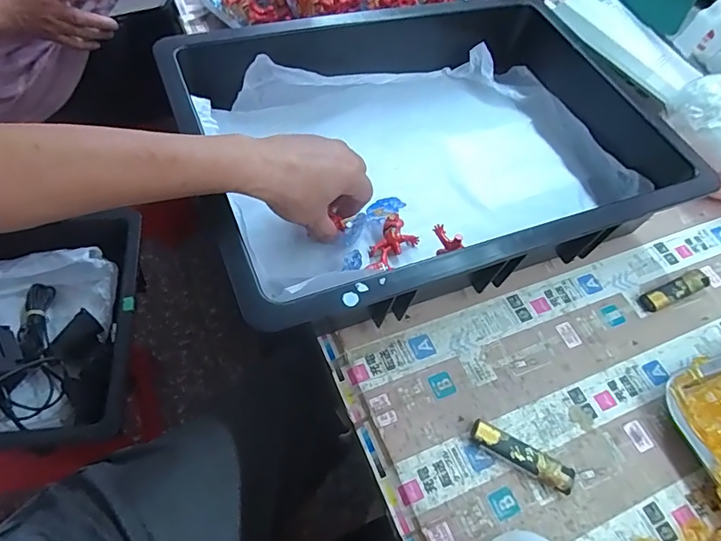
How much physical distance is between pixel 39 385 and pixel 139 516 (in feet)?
0.91

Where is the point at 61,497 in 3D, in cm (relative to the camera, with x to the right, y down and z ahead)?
(-28.7, 21.7, 45.4)

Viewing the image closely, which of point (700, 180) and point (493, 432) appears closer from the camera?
point (493, 432)

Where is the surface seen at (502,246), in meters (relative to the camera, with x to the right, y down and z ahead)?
(0.108, -0.018, 0.375)

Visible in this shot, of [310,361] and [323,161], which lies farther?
[310,361]

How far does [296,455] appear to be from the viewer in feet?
1.75

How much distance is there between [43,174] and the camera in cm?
28.1

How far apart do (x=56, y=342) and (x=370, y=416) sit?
457 mm

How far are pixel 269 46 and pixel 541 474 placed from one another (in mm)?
466

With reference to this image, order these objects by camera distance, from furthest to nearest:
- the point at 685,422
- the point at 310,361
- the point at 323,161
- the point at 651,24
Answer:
the point at 651,24 → the point at 310,361 → the point at 685,422 → the point at 323,161

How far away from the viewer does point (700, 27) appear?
68.9 cm

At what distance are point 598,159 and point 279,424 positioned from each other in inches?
17.99

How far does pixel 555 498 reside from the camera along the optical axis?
373 millimetres

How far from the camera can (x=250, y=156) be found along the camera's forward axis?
336mm

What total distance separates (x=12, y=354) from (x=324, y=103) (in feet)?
1.59

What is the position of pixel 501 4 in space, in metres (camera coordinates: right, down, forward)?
(0.159, -0.301, 0.550)

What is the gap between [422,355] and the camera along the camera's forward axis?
0.42m

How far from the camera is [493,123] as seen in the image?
0.57m

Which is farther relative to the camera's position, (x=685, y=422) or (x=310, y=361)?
(x=310, y=361)

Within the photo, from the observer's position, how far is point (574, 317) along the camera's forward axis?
0.46 m

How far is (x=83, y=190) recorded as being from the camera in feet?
0.99

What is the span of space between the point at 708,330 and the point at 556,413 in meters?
0.19

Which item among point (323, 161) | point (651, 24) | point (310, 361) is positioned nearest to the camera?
point (323, 161)
